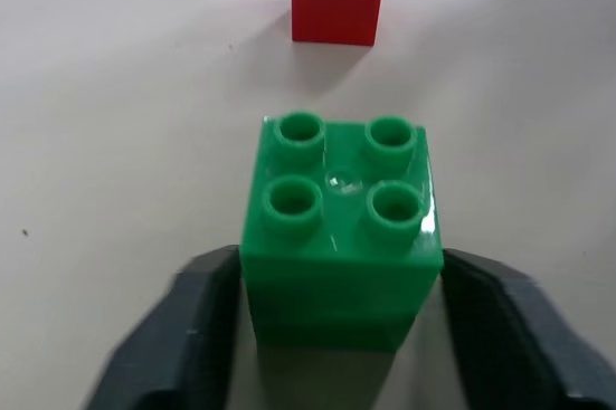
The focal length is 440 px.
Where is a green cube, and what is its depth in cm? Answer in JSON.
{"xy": [341, 250], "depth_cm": 7.4}
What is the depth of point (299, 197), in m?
0.08
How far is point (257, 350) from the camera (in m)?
0.10
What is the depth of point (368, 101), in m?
0.16
